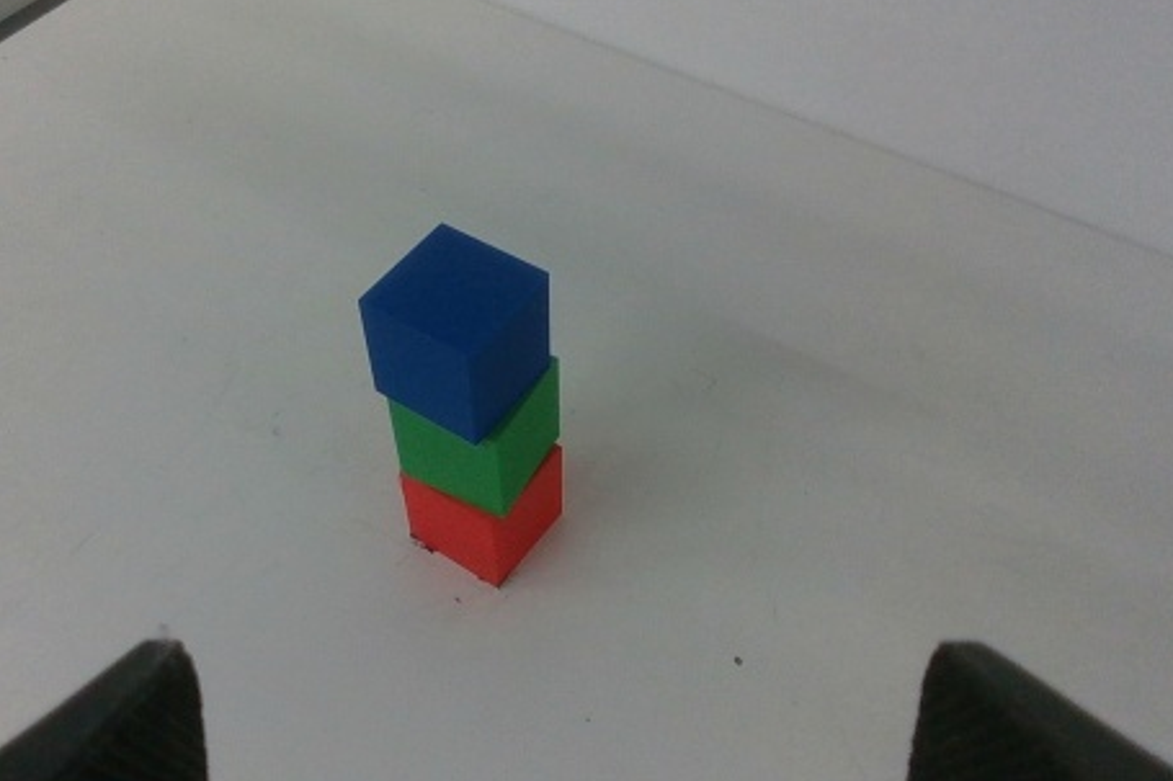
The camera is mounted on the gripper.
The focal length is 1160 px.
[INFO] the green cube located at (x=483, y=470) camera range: 459 mm
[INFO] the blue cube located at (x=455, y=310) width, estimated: 74 mm
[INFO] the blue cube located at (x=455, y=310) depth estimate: 415 mm
